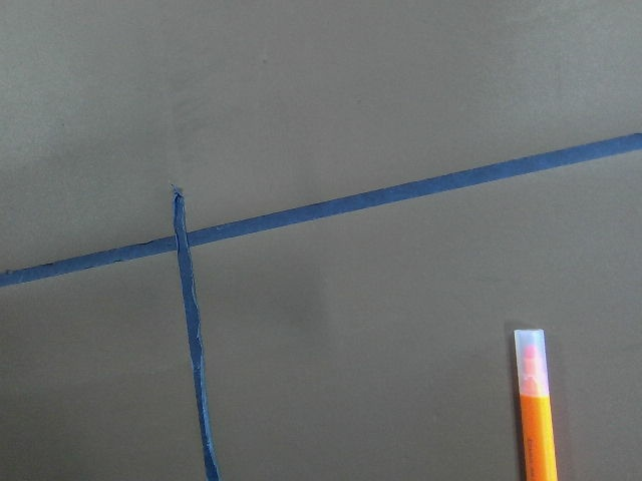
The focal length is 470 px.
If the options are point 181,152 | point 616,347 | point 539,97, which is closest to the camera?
point 616,347

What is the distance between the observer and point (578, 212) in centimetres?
27.6

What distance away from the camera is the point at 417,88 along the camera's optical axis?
302 millimetres

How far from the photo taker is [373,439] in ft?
0.92

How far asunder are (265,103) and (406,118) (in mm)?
97

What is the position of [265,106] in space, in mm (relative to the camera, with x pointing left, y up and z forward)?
(38, 94, 320)

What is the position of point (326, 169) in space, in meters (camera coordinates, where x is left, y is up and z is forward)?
(-0.003, 0.048, 0.306)

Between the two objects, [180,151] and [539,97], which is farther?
[180,151]

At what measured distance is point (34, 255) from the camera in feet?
1.11

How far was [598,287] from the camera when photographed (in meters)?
0.27

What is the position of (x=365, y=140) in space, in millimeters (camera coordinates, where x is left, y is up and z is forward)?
(-29, 67, 304)

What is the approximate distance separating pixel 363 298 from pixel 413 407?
2.81 inches

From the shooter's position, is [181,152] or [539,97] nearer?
[539,97]

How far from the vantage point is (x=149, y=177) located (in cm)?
32.9

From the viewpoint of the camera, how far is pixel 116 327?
320 mm

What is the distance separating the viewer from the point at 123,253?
32.6 centimetres

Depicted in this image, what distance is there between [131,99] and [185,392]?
0.21m

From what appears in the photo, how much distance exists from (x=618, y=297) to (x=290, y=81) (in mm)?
243

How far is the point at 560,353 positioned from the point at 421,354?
0.08 metres

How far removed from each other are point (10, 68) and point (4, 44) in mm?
23

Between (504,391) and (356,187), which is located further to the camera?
(356,187)

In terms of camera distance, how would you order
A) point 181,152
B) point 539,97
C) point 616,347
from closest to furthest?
point 616,347, point 539,97, point 181,152

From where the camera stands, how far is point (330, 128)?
1.015 ft
